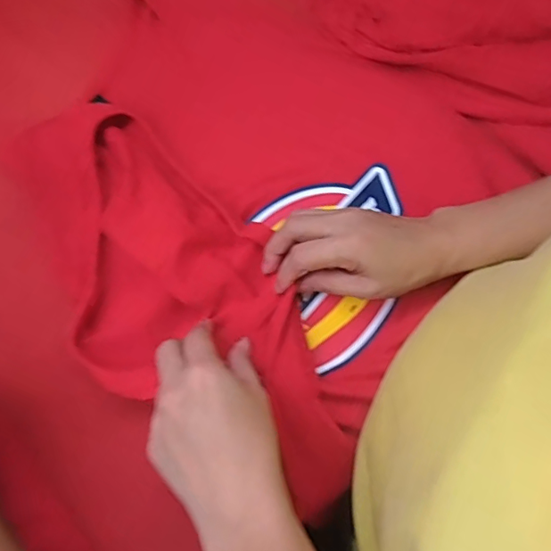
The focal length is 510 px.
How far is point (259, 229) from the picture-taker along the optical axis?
39.6 cm

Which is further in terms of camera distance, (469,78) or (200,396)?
(469,78)

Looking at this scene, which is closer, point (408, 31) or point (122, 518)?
point (122, 518)

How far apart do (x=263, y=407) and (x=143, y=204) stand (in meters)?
0.190

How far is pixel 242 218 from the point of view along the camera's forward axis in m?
0.415

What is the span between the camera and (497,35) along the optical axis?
42.3 cm

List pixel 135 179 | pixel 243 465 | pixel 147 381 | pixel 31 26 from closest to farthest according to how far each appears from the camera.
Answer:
pixel 243 465
pixel 147 381
pixel 135 179
pixel 31 26

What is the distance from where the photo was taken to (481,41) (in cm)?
42.8

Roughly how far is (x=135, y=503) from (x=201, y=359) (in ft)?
0.487

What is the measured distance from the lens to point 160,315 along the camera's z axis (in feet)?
1.245

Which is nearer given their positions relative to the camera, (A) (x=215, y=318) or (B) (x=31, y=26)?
(A) (x=215, y=318)

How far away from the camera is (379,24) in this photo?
0.442 m

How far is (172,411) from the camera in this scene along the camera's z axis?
1.001 ft

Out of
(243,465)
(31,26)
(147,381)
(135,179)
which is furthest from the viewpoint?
(31,26)

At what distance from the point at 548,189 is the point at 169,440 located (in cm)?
31.0

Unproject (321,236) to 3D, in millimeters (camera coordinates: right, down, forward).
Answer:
(33, -29, 368)

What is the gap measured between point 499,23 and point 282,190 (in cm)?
22.9

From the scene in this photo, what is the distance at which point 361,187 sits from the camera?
43.0cm

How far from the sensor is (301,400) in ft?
1.213

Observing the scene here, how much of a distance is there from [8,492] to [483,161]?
0.437 metres

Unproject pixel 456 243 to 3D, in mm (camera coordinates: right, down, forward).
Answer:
(128, -23, 367)

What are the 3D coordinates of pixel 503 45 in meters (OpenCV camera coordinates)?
(0.192, -0.194, 0.425)

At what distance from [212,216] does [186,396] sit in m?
0.158
